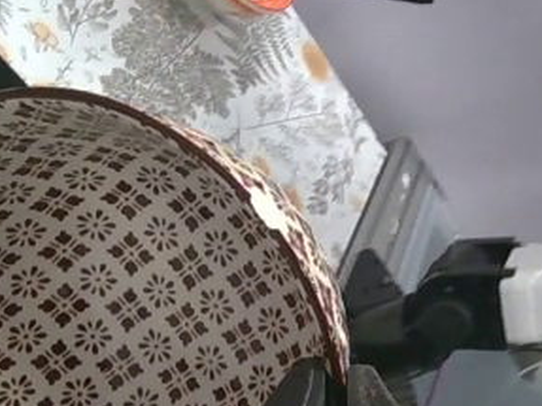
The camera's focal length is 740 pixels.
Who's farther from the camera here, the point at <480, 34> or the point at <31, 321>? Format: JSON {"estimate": "point at <480, 34>"}
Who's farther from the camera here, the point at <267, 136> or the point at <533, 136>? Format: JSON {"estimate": "point at <533, 136>"}
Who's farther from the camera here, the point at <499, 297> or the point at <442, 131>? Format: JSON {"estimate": "point at <442, 131>"}
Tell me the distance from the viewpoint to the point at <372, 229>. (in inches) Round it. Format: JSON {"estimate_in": 27}
